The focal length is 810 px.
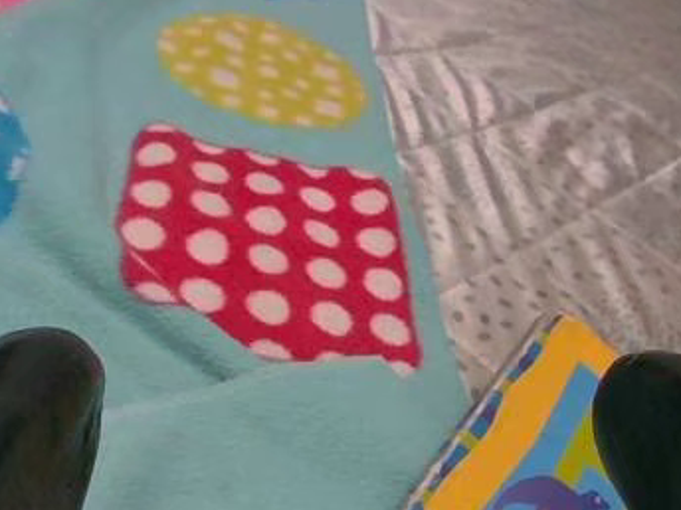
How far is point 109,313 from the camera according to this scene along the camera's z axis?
0.30 m

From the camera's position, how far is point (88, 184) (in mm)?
362

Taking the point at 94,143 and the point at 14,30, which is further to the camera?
the point at 14,30

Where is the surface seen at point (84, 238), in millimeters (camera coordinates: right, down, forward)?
(-108, -7, 333)

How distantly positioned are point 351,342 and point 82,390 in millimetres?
259

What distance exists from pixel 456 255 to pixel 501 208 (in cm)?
7.7

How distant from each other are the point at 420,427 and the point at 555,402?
0.05m

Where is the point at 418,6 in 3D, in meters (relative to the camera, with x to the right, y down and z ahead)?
(0.069, -0.222, 0.745)

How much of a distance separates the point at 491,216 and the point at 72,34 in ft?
0.88

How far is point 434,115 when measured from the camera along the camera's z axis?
1.876 ft

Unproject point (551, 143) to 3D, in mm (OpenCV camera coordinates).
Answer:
(154, -81, 605)

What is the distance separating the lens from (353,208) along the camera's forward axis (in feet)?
1.41

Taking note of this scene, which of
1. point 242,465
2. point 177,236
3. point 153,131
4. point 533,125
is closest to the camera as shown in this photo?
point 242,465

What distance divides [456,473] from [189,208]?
0.18 meters

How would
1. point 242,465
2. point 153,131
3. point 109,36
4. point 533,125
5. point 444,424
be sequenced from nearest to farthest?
1. point 242,465
2. point 444,424
3. point 153,131
4. point 109,36
5. point 533,125

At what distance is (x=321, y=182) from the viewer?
1.441ft

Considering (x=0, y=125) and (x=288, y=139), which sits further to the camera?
(x=288, y=139)

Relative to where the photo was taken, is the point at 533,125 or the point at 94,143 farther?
the point at 533,125

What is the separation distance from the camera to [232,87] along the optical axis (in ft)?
1.60

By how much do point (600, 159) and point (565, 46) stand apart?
220mm

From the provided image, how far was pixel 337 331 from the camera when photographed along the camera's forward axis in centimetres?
35.0

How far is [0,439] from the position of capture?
0.231ft

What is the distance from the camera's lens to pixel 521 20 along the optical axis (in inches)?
31.99
